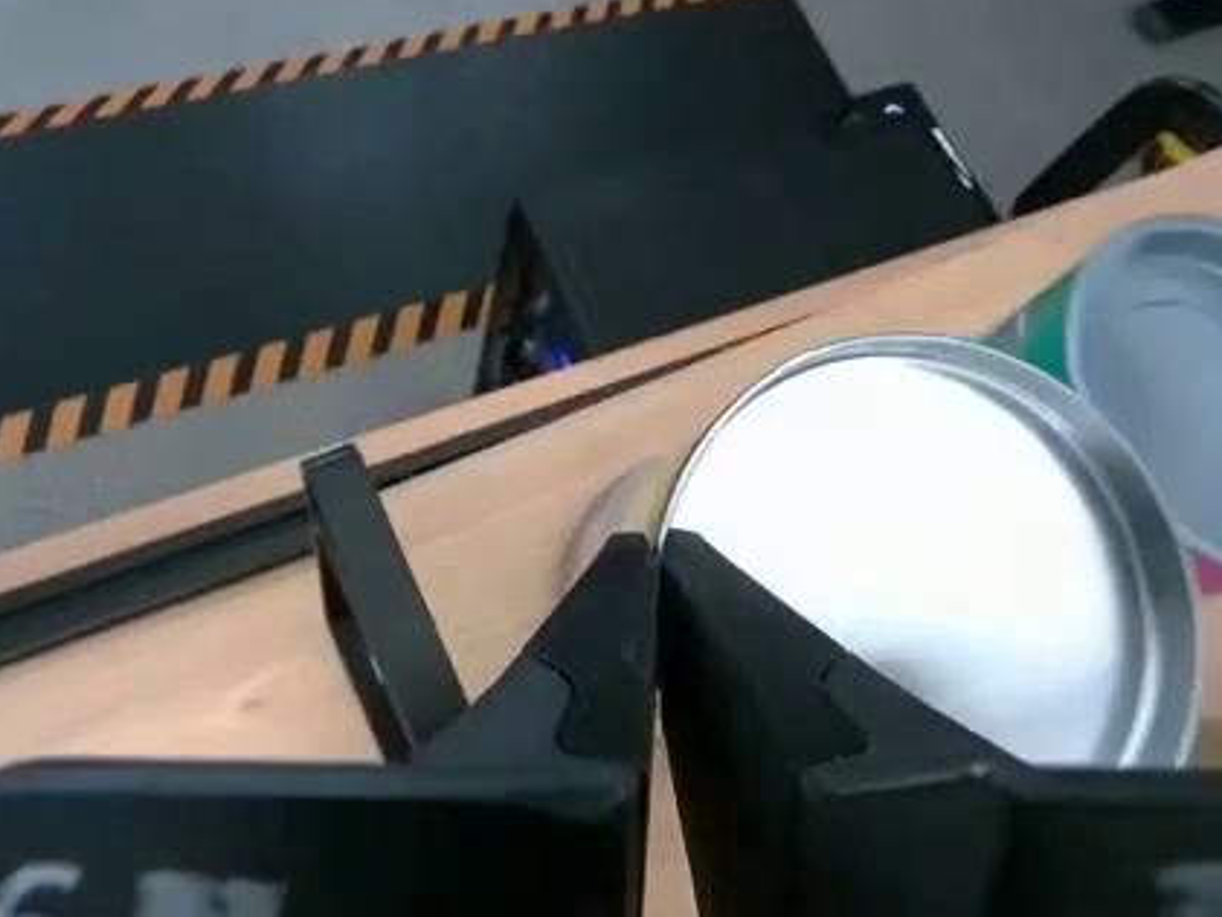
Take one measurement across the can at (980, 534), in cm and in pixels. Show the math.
Actual size ≈ 6.6 cm
Edges: (749, 390), (1197, 671)
Size in the image = √((1197 − 749)² + (671 − 390)²) = 529 px
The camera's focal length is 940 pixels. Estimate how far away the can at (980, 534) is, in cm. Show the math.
Depth = focal length × actual size ÷ size in the image = 940 × 6.6 ÷ 529 = 11.7 cm
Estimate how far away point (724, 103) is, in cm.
153.9
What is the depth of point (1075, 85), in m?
1.73
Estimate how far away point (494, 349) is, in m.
1.03
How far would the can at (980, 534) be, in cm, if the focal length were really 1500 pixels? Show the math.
Depth = focal length × actual size ÷ size in the image = 1500 × 6.6 ÷ 529 = 18.7 cm
